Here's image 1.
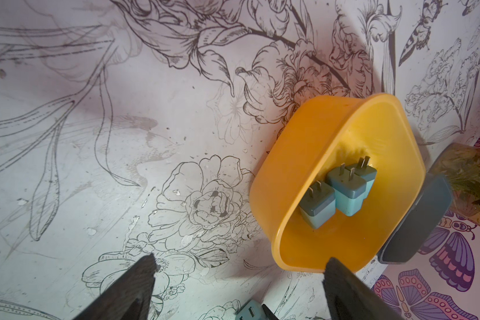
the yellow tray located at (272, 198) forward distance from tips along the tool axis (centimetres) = 7
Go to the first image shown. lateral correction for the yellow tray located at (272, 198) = right
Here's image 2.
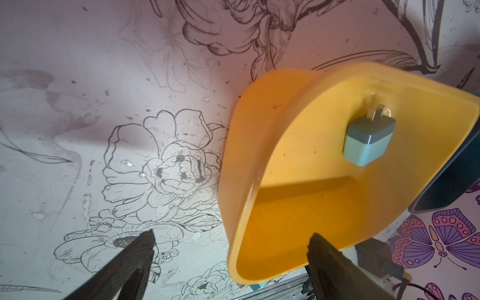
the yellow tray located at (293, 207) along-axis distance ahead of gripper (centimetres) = 9
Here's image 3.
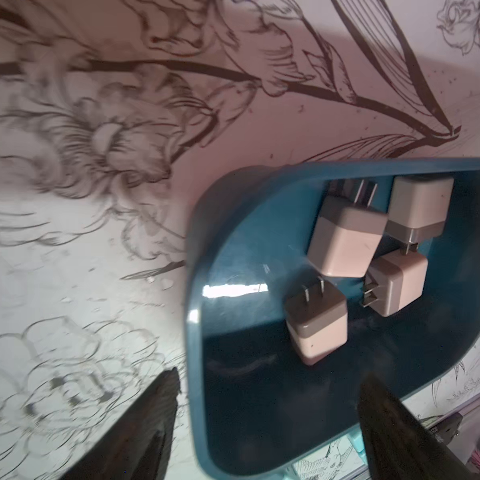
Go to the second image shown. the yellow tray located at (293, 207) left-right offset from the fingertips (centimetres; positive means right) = 8
